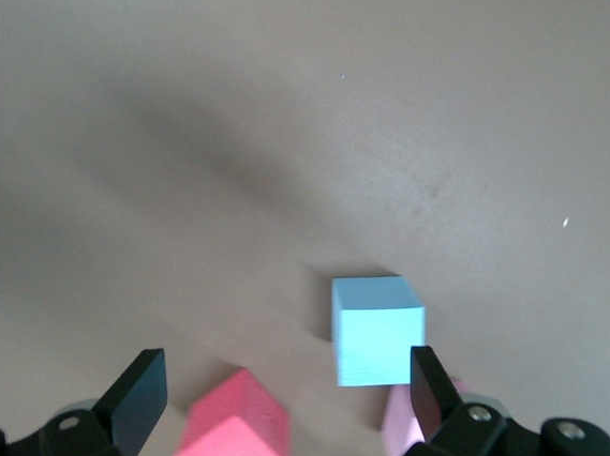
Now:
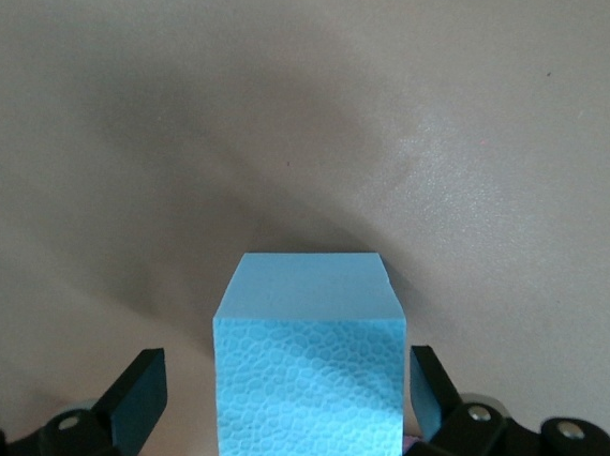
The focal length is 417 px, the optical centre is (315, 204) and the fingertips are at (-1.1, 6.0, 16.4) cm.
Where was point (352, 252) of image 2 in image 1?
[383, 276]
